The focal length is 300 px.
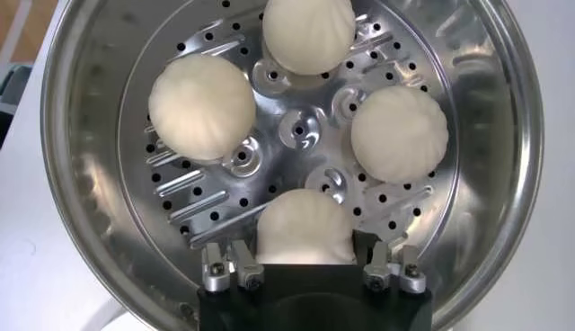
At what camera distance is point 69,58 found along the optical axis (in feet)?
0.550

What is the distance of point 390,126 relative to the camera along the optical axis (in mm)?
214

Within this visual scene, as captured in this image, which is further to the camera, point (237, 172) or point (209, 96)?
point (237, 172)

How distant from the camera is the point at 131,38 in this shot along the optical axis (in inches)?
8.51

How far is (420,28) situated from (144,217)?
0.271 metres

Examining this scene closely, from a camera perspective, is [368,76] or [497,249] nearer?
[497,249]

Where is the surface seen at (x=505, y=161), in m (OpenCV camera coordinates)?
(0.143, -0.005, 0.198)

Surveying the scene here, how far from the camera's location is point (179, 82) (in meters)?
0.194

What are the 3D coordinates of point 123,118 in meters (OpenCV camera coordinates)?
(-0.127, -0.038, 0.224)

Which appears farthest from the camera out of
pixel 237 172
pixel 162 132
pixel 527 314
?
pixel 527 314

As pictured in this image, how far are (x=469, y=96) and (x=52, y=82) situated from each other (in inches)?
11.13

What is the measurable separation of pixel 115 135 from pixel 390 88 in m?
0.208

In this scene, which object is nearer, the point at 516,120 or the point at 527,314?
the point at 516,120

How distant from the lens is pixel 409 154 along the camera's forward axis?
212 millimetres

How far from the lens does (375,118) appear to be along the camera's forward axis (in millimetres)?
221

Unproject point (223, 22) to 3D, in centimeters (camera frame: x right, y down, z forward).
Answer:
(-5.7, -12.4, 25.0)

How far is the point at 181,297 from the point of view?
194 mm

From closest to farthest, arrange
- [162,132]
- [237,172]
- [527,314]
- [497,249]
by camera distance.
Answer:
1. [497,249]
2. [162,132]
3. [237,172]
4. [527,314]

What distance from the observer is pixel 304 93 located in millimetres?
251

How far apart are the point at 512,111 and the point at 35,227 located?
19.00 inches

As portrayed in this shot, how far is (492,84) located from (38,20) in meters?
1.571

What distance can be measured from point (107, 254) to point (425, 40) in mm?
284

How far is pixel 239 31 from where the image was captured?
0.823ft
